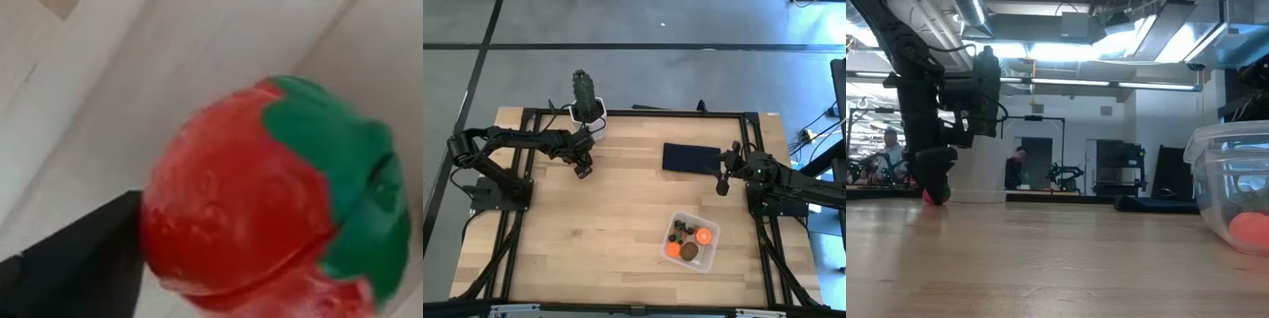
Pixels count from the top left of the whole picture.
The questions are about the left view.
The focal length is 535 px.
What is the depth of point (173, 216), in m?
0.075
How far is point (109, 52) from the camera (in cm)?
10.6
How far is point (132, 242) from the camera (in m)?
0.099
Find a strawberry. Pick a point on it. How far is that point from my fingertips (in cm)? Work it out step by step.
Where the fingertips would meet: at (282, 220), depth ≈ 11.0 cm
Strawberry: at (277, 213), depth ≈ 6.9 cm
Forward = object depth - fingertip depth = 6.9 - 11.0 = -4.1 cm
Right of the fingertips ≈ -0.4 cm
Down from the fingertips ≈ -0.8 cm
Straight-line distance = sqrt(forward^2 + right^2 + down^2) = sqrt((-4.1)^2 + (-0.4)^2 + (-0.8)^2) = 4.2 cm
